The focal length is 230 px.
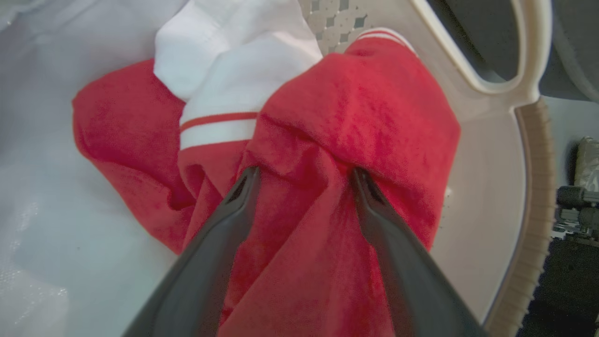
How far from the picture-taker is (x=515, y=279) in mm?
102

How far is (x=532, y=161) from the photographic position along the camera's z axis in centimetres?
11.6

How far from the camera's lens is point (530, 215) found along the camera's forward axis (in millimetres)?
110

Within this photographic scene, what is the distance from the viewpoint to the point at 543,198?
0.109 m
